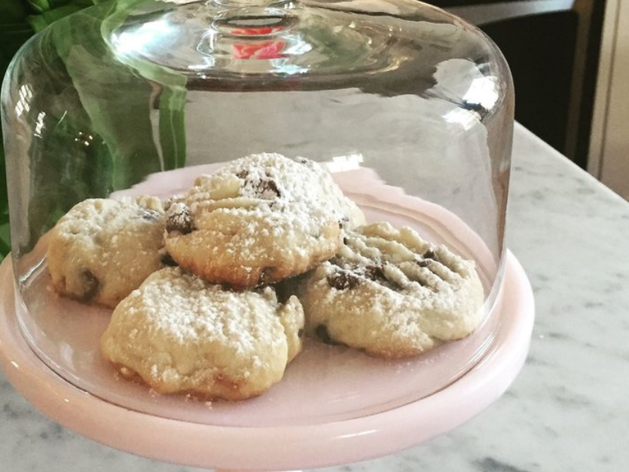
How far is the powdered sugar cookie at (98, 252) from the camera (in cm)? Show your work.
Edges: (45, 252), (164, 252)
True span ≈ 6.2 cm
Apparent span = 164 − 45 = 119 px
Focal length ≈ 1000 px
Distance = focal length × true span / apparent span = 1000 × 6.2 / 119 = 52.1 cm
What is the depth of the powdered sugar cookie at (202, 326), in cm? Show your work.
Edges: (112, 313), (298, 353)
True span ≈ 8.5 cm
Apparent span = √((298 − 112)² + (353 − 313)²) = 190 px
Distance = focal length × true span / apparent span = 1000 × 8.5 / 190 = 44.7 cm
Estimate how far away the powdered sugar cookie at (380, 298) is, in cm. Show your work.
Edges: (298, 290), (484, 290)
True span ≈ 9.0 cm
Apparent span = 484 − 298 = 186 px
Distance = focal length × true span / apparent span = 1000 × 9.0 / 186 = 48.4 cm
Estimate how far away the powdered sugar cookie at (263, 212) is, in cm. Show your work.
Edges: (165, 220), (364, 220)
True span ≈ 9.7 cm
Apparent span = 364 − 165 = 199 px
Distance = focal length × true span / apparent span = 1000 × 9.7 / 199 = 48.7 cm
